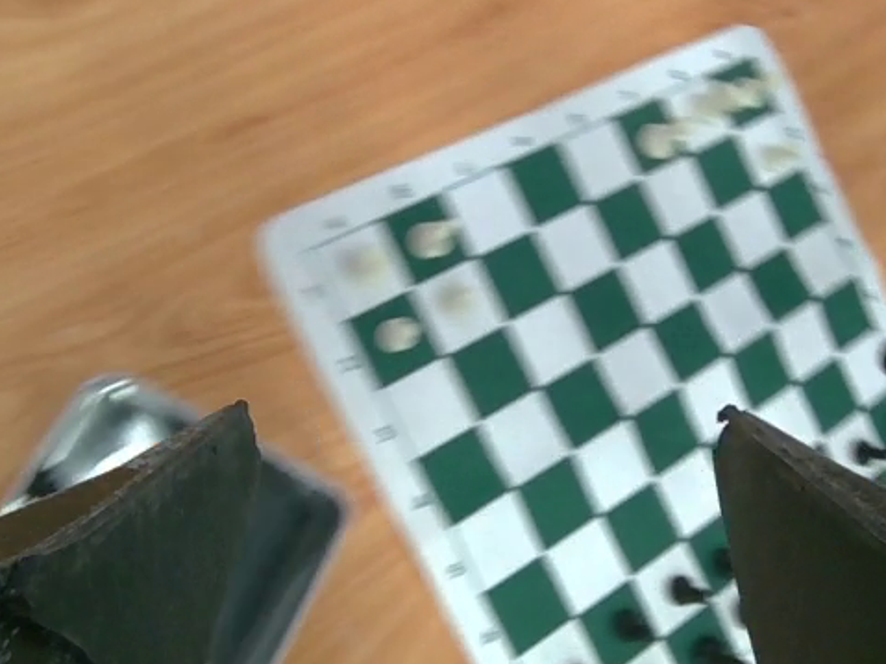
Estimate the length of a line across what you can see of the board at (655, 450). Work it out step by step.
Physical size ~ 31.4 cm
Edge pixels: (504, 124), (748, 651)
Size in the image = sqrt((748 - 504)**2 + (651 - 124)**2) = 581 px
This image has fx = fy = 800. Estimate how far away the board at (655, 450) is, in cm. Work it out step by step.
Distance = focal length * physical size / size in the image = 800 * 31.4 / 581 = 43.2 cm
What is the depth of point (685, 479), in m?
0.435
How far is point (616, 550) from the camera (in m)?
0.416
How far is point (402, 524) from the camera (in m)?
0.378
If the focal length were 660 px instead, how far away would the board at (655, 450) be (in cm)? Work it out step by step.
Distance = focal length * physical size / size in the image = 660 * 31.4 / 581 = 35.7 cm
